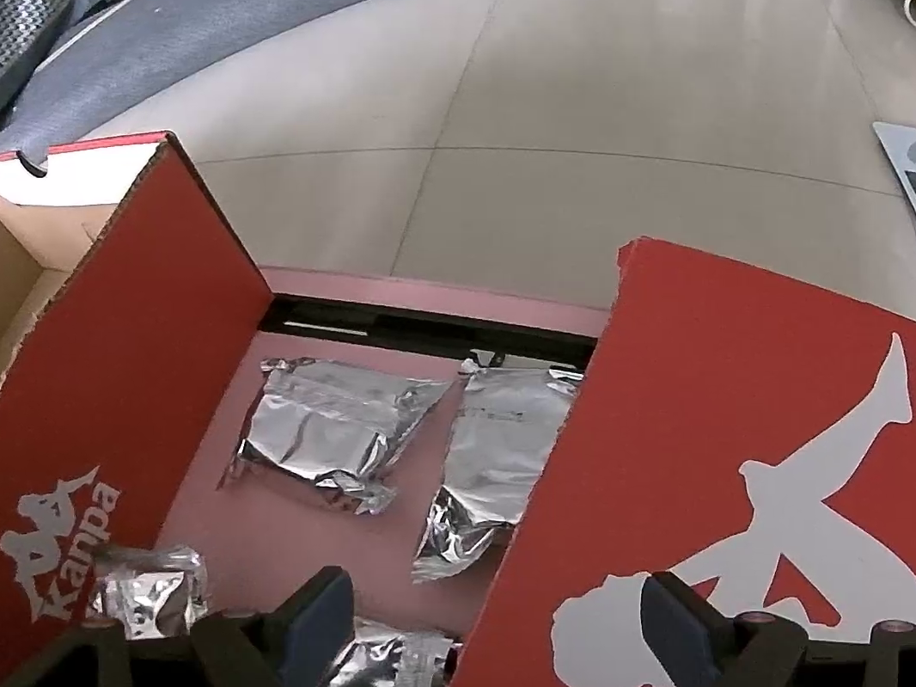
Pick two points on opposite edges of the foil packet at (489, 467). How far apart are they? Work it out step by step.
Actual span ~ 8.9 cm
Edges: (445, 577), (530, 368)
Span in pixels = sqrt((530 - 445)**2 + (577 - 368)**2) = 226 px
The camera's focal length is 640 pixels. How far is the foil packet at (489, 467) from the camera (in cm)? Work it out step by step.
Depth = focal length * actual span / span in pixels = 640 * 8.9 / 226 = 25.2 cm
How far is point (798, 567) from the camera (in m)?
0.193
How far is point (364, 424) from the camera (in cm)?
25.5
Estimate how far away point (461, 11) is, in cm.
92.0
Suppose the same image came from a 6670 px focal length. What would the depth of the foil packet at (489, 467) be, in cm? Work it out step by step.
Depth = focal length * actual span / span in pixels = 6670 * 8.9 / 226 = 262.7 cm
